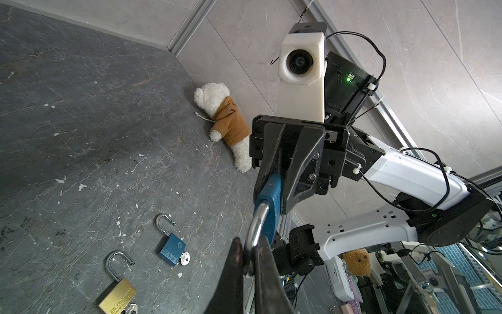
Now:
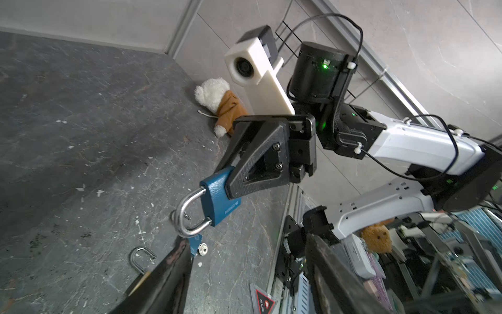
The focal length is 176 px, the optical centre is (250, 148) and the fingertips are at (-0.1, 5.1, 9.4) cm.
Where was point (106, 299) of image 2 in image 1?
[72, 307]
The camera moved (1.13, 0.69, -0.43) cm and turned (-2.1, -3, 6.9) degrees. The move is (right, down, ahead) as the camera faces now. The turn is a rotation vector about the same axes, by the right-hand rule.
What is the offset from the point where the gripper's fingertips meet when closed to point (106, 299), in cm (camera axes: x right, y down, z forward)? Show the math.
In image 1: (72, 307)
Lens distortion: small
With the camera's turn undone = (72, 307) rotated by (2.1, 3, -6.9) degrees = (113, 307)
Shift in y = 307 − 299 = 8 px, too small to triangulate
Estimated depth ≈ 22.2 cm
Right of the camera ≈ -18.3 cm
Down from the camera ≈ 17.8 cm
From the fingertips = (right, down, depth) − fingertips = (-18.3, 17.8, 22.2) − (-0.1, 5.1, 9.4) = (-18.2, 12.7, 12.8) cm
Is that point where the fingertips would close? no
